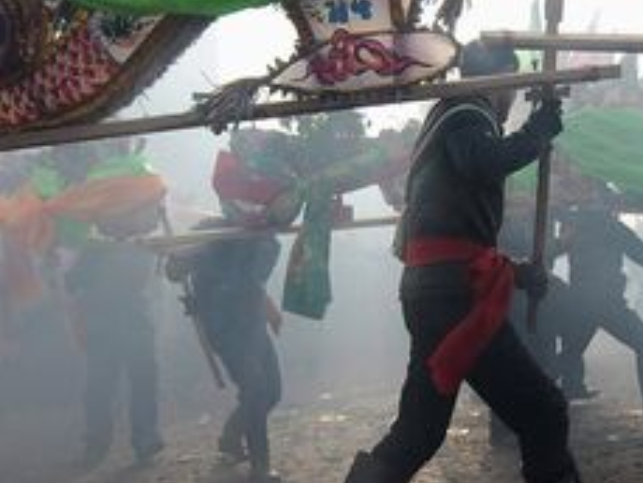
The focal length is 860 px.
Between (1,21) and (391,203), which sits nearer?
(1,21)

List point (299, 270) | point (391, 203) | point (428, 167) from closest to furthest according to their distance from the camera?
point (428, 167)
point (299, 270)
point (391, 203)

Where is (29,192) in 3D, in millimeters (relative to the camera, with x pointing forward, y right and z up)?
(11796, -3526, 672)

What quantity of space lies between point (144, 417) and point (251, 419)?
2464 millimetres

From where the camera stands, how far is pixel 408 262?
3886 mm

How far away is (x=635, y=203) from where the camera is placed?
9.31 meters

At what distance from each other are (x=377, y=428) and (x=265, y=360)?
7.59ft

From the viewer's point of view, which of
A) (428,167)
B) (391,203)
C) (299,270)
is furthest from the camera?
(391,203)

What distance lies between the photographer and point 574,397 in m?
8.72

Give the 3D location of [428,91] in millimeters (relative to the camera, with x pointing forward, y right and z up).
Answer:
(3880, 495, 689)

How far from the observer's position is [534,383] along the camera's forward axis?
141 inches

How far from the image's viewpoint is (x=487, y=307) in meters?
3.58

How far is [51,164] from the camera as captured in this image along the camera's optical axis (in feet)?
39.6

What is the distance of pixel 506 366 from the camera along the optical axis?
3.59 meters

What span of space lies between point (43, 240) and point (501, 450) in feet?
21.8

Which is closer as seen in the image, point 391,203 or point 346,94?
point 346,94

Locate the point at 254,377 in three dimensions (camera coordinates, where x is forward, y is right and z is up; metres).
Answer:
(8.08, -0.53, -1.18)

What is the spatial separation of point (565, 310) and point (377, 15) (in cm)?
509

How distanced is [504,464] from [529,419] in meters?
3.24

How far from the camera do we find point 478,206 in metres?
3.81

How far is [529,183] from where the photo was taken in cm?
856

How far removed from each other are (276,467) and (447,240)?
539 cm

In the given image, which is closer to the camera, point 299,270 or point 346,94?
point 346,94
